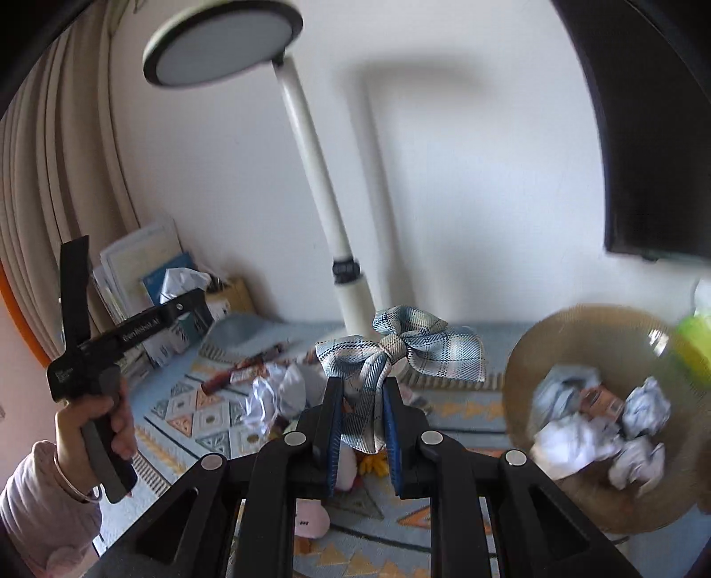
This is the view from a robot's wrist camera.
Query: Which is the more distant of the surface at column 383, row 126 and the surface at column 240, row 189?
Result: surface at column 240, row 189
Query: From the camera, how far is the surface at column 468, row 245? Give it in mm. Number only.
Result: 337
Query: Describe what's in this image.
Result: A gripper holds a plaid fabric bow over a patterned cloth on a cluttered desk, with a lamp behind, crumpled paper lying around and in a bowl, and a hand holding another black gripper device at left.
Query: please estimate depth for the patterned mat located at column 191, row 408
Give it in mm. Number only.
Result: 373
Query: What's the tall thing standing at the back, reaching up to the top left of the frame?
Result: a white desk lamp
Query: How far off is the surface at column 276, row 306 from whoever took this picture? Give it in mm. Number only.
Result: 545
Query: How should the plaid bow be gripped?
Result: gently, by the center knot
